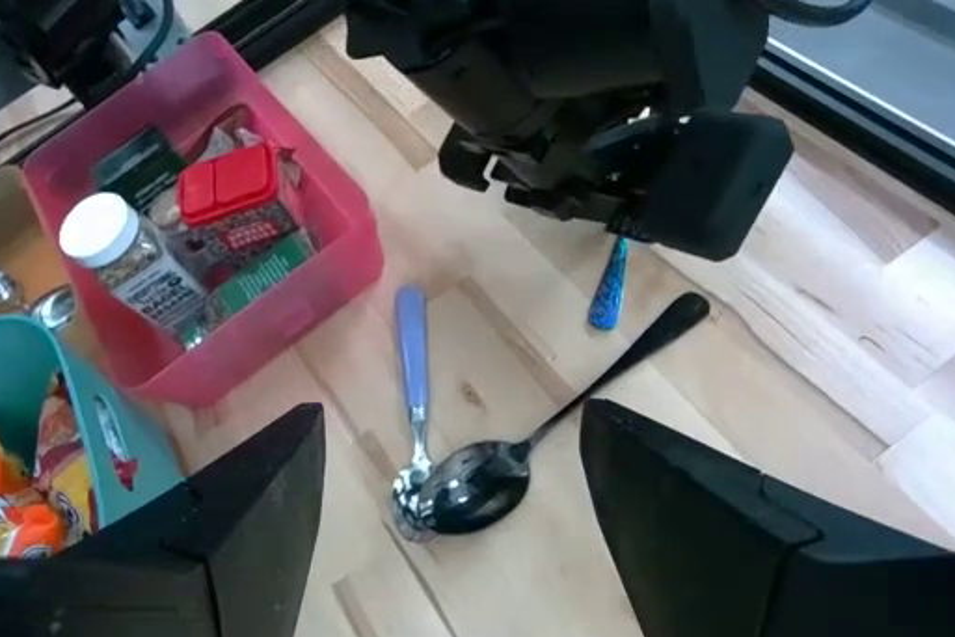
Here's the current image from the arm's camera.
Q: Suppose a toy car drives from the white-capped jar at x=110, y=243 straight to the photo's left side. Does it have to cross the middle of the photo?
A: no
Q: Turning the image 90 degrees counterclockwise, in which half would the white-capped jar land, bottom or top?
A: bottom
